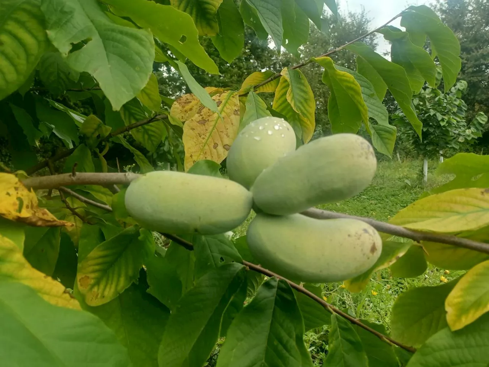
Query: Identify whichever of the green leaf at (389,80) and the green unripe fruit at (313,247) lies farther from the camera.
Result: Farther: the green leaf
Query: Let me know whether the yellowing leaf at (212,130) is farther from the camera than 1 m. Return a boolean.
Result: False
